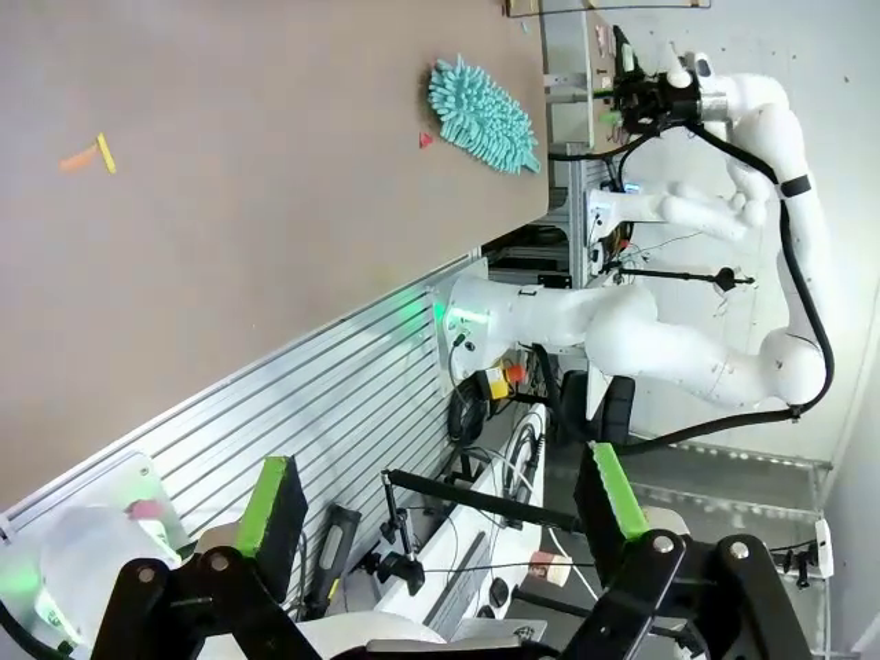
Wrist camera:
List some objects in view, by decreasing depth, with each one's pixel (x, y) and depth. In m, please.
- small red object: [516, 373], 1.159 m
- teal microfiber duster: [476, 114], 0.677 m
- orange piece: [74, 162], 0.256 m

